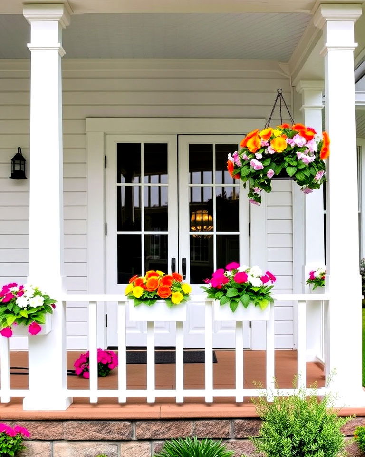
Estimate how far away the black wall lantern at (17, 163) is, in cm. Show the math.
Opposite edges: (19, 146), (19, 179)
Actual size ≈ 30.8 cm
Size in pixels = 179 - 146 = 33 px
Focal length ≈ 440 px
Depth = focal length * actual size / size in pixels = 440 * 30.8 / 33 = 410.7 cm
